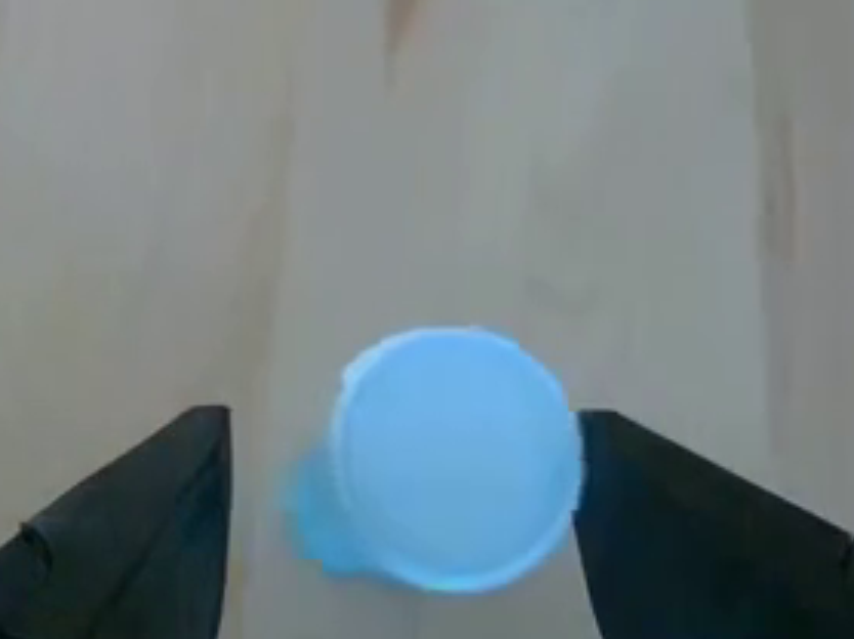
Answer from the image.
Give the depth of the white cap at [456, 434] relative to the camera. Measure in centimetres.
10.2
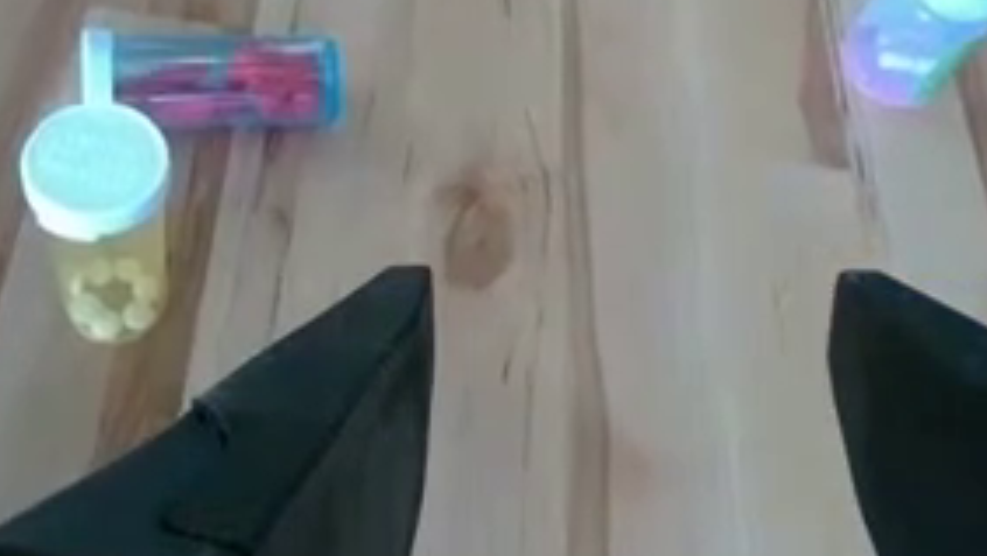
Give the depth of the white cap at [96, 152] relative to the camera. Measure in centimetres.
21.7
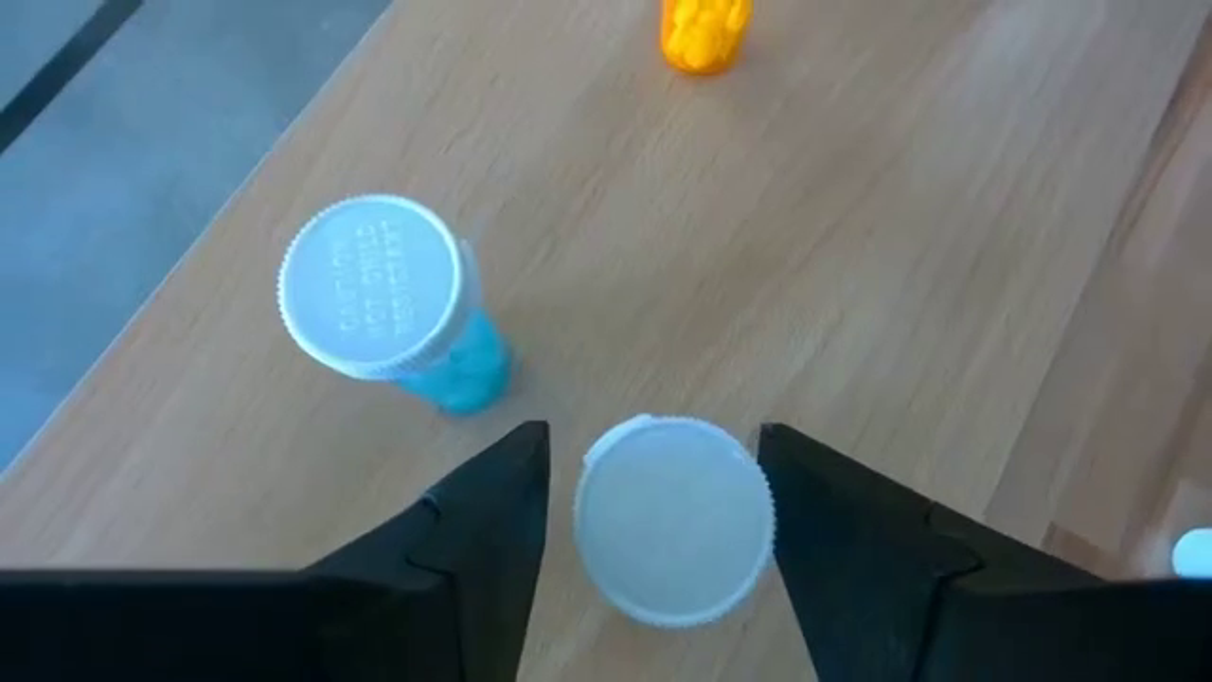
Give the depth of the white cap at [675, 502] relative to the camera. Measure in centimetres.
7.6
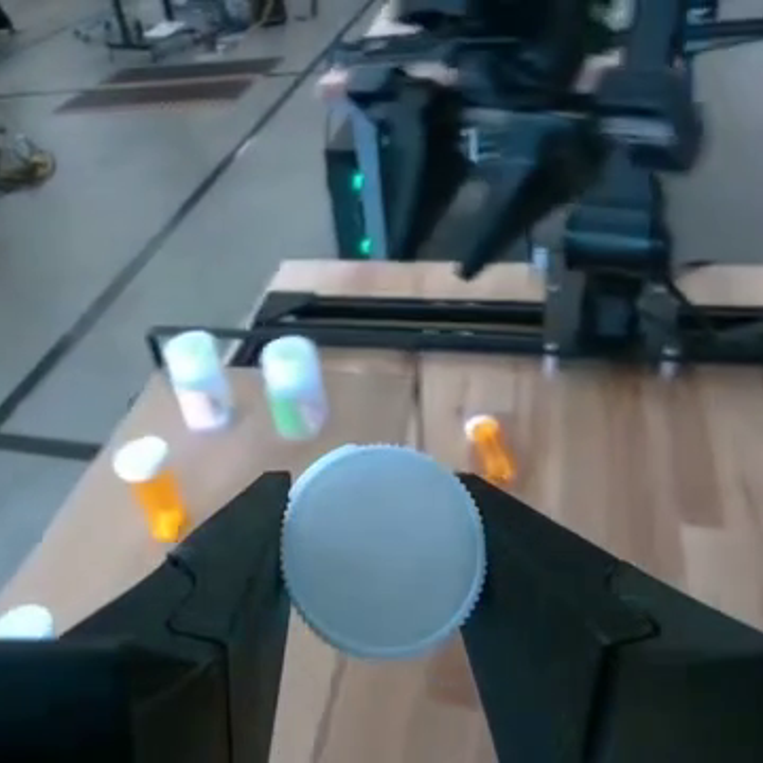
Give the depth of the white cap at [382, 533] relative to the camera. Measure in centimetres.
8.4
